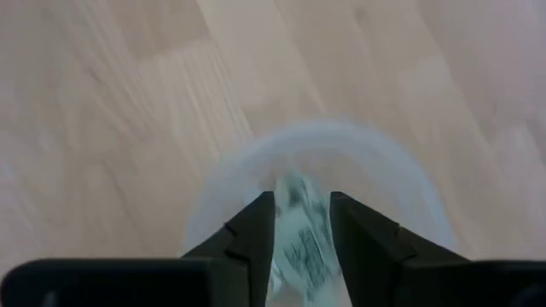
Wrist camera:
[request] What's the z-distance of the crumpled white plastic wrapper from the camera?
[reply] 154 mm.
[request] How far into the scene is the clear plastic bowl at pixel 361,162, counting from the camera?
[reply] 171 mm.
